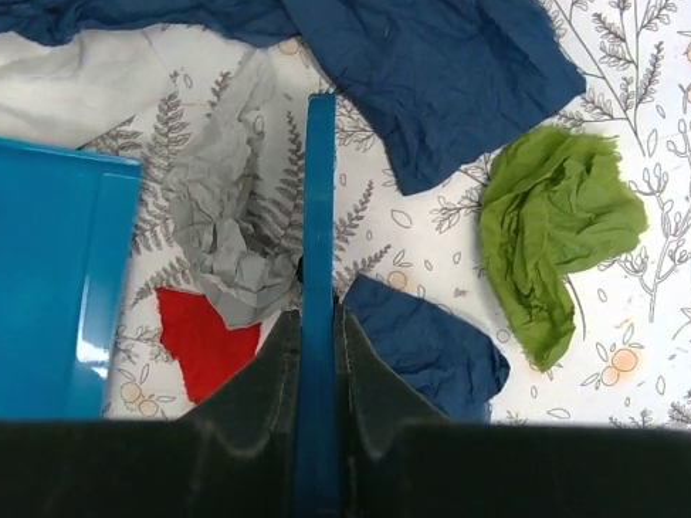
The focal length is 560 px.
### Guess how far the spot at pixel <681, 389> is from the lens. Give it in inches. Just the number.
10.7

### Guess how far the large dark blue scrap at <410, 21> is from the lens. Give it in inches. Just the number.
7.9

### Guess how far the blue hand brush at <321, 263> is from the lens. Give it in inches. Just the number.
4.7

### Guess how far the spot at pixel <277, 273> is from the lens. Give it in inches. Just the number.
8.9

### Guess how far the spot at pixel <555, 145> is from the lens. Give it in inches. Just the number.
9.0

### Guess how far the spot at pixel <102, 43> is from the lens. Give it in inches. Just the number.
8.0

